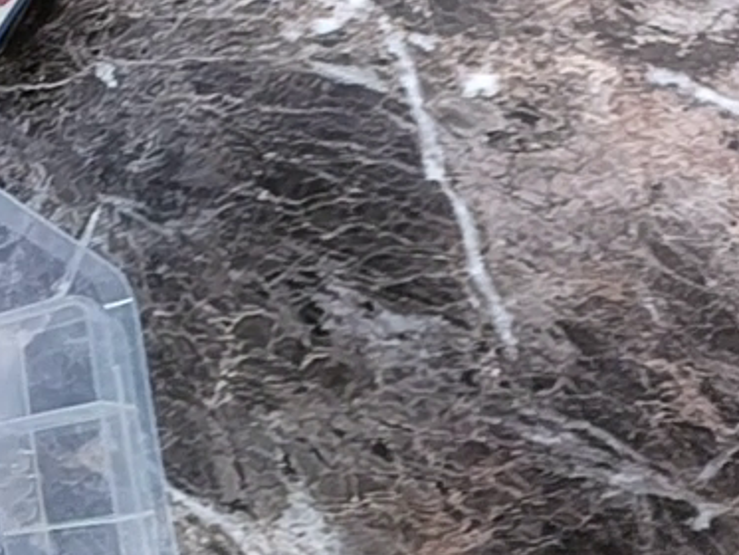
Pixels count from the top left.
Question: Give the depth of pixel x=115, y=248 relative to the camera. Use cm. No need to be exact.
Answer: about 16 centimeters

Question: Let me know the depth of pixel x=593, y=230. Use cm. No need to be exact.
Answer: about 14 centimeters

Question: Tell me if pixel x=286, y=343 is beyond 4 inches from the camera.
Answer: yes

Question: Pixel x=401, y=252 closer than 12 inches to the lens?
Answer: yes

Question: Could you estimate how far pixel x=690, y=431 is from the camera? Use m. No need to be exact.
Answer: about 0.13 meters

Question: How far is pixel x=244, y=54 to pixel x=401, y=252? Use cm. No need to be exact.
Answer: about 7 centimeters

